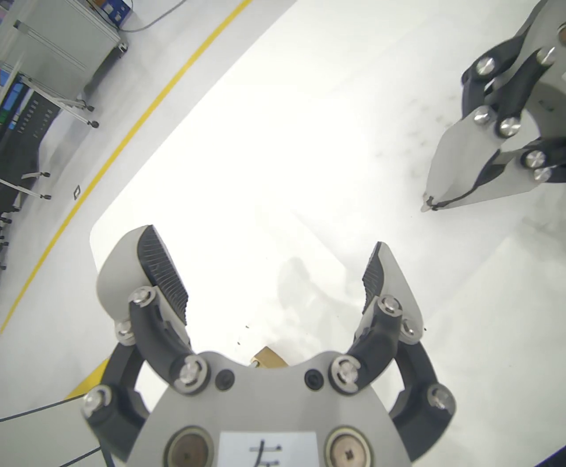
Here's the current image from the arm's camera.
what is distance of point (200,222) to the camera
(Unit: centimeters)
30.4 centimeters
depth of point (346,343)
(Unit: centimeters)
21.2 centimeters
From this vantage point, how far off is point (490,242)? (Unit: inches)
7.0 inches
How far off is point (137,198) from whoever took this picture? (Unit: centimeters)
36.4 centimeters
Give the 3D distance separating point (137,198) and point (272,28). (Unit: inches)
14.0 inches
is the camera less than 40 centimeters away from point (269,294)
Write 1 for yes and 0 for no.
1
